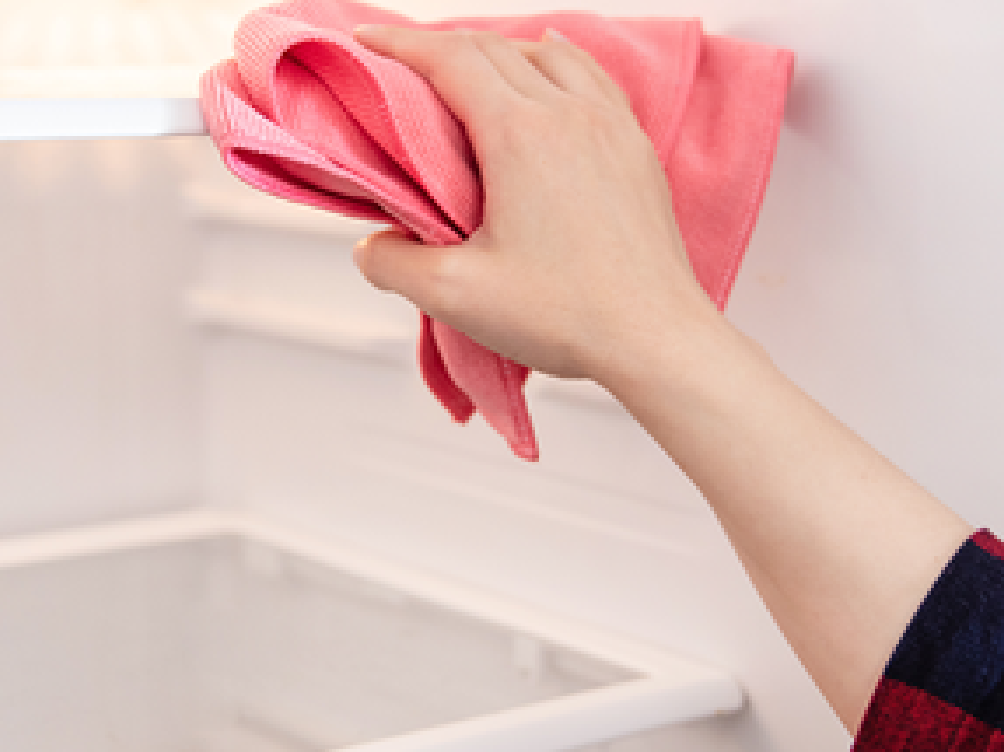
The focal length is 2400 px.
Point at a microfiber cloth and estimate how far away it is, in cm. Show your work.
Location: (428, 159)
Endpoints: (211, 131), (764, 166)
Size in the image = sqrt((764 - 211)^2 + (166 - 131)^2) = 554 px
True size: about 23.1 cm
Depth = focal length * true size / size in the image = 2400 * 23.1 / 554 = 100.1 cm
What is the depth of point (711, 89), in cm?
112.3
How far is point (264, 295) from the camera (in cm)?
153.9
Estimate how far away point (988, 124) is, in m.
1.065
